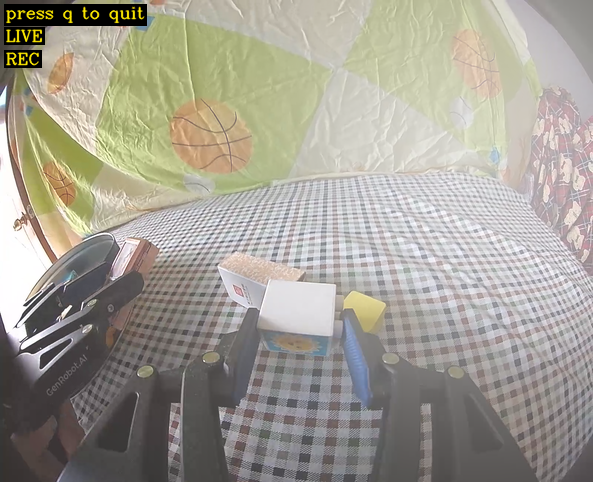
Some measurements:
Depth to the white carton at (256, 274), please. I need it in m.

Depth: 0.173 meters.

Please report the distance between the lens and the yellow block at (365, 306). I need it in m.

The yellow block at (365, 306) sits about 0.154 meters away.

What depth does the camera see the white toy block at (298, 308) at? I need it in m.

Its depth is about 0.112 meters.

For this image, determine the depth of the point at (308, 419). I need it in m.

0.116 meters.

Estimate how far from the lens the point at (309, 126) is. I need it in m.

Maybe 0.346 meters.

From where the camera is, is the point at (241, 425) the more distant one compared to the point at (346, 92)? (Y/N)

N

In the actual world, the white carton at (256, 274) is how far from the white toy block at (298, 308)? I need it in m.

My estimate is 0.070 meters.

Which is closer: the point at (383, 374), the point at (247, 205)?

The point at (383, 374) is closest.

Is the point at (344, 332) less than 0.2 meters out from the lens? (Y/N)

Y

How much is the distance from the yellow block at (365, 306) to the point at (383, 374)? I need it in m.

approx 0.088 meters

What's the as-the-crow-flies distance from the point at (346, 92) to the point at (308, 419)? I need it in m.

My estimate is 0.426 meters.

